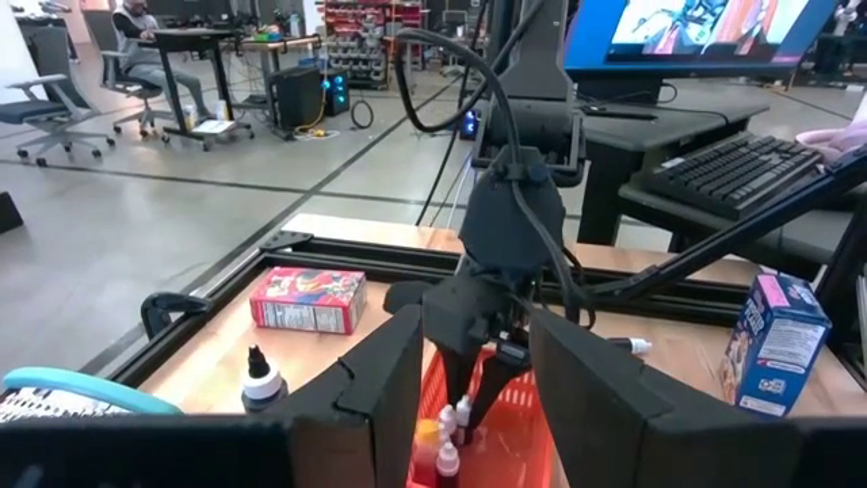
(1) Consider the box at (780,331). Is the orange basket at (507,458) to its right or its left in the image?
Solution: Left
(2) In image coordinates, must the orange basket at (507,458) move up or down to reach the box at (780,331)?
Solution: Up
